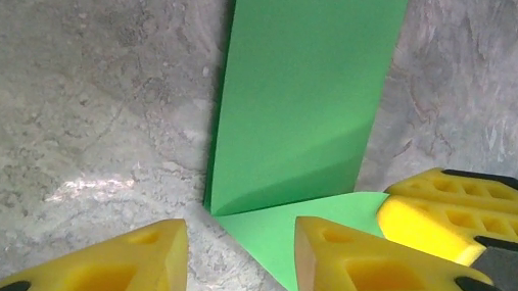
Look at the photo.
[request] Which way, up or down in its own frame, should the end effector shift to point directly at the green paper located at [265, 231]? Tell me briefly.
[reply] It's down in the gripper's frame.
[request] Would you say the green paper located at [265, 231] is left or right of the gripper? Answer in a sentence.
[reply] The lateral correction needed for the green paper located at [265, 231] is to the right.
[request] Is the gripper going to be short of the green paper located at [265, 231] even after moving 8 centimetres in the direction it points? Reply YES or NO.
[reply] NO
